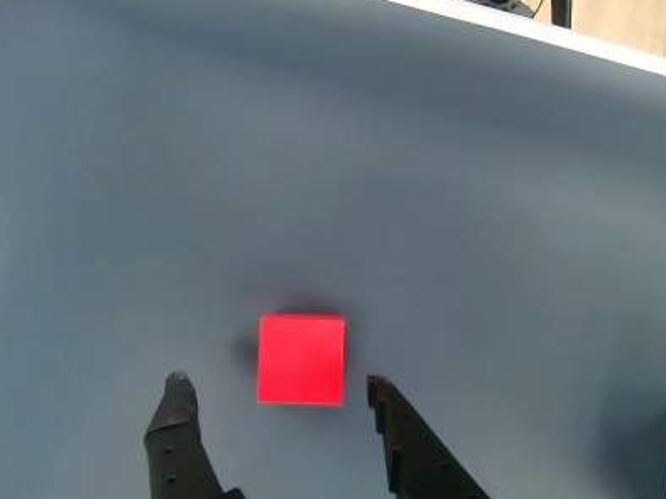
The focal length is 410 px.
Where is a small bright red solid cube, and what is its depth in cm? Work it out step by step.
Pixel: (301, 347)
Endpoints: (299, 402), (302, 314)
Apparent size = sqrt((302 - 299)^2 + (402 - 314)^2) = 88 px
Physical size: about 3.0 cm
Depth = focal length * physical size / apparent size = 410 * 3.0 / 88 = 14.0 cm
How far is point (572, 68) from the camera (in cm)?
17.6
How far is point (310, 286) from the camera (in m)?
0.175
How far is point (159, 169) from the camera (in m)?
0.179
